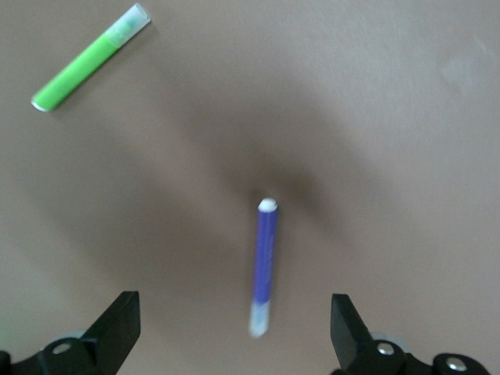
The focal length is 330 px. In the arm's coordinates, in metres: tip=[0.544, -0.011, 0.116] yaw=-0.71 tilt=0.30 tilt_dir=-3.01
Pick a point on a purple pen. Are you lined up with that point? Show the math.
Purple pen: at (267, 208)
Going straight down, the gripper lands at: (271, 211)
Offset right in the image ≈ -0.003 m
Offset up in the image ≈ 0.002 m
Image right, in the arm's axes = (cos(yaw), sin(yaw)) = (cos(-0.71), sin(-0.71)) = (0.758, -0.652)
Image up, in the arm's axes = (-sin(yaw), cos(yaw)) = (0.652, 0.758)
Move = offset right * image right + offset up * image up = -0.003 * (0.758, -0.652) + 0.002 * (0.652, 0.758) = (-0.001, 0.003) m
Goal = tip + move = (0.544, -0.011) + (-0.001, 0.003) = (0.543, -0.008) m
Distance to move = sqrt((-0.001)^2 + 0.003^2) = 0.003 m
Lined up (within 0.02 m)? 0.003 < 0.02, so yes
